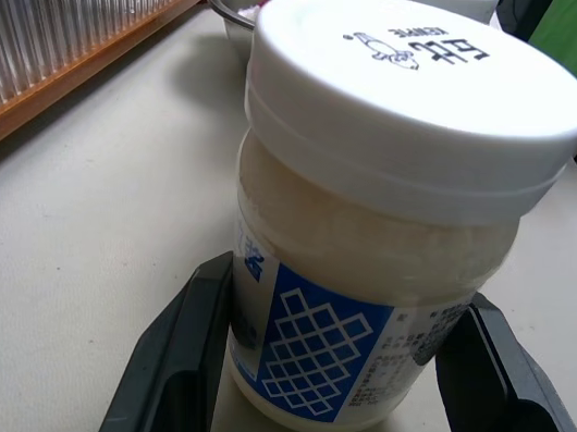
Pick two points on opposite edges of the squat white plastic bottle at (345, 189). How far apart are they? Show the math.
Actual size ≈ 9.1 cm
Edges: (233, 358), (461, 16)
Size in the image = sqrt((461 - 233)^2 + (358 - 16)^2) = 411 px
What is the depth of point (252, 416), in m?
0.112
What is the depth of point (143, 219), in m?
0.162
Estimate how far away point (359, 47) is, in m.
0.066
